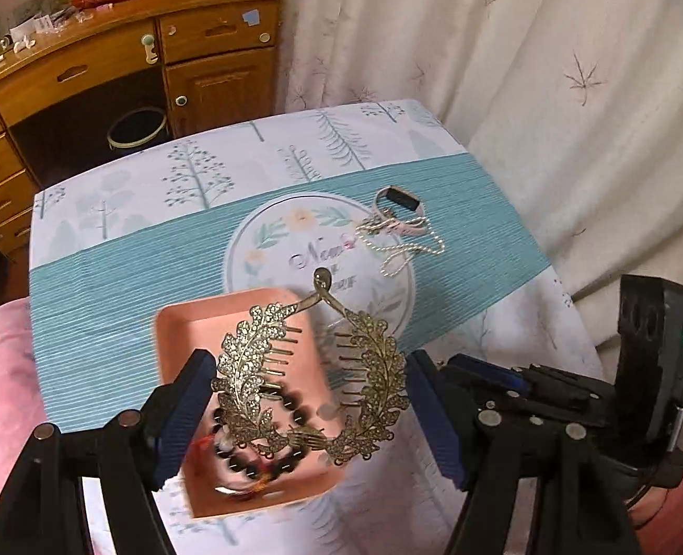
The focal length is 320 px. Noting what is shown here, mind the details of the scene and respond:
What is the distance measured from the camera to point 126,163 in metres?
0.35

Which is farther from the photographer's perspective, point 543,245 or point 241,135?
point 543,245

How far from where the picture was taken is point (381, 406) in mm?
118

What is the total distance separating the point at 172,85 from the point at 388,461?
1.01m

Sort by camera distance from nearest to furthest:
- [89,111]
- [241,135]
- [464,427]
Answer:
1. [464,427]
2. [241,135]
3. [89,111]

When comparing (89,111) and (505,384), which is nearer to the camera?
(505,384)

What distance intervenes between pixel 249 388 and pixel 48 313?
1.029 feet

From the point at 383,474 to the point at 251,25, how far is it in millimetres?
1032

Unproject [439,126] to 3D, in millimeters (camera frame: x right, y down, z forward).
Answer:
(186, -275, 530)

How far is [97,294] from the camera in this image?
273 mm

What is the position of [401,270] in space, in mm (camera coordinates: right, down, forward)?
(69, -8, 368)

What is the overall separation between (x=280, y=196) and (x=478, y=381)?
0.30m

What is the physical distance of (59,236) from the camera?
28.5cm

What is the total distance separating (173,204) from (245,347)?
29.6cm

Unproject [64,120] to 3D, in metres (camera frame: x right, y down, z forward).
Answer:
(-0.782, -0.447, 0.580)

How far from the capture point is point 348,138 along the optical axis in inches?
17.84

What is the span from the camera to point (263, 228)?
13.90 inches

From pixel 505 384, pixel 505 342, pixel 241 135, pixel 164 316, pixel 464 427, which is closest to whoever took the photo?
pixel 464 427

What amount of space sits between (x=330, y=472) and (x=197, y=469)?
0.373 feet

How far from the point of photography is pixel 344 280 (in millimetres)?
347

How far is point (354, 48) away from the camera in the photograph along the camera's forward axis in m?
0.58

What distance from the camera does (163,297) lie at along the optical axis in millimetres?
293

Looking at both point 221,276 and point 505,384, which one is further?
point 221,276
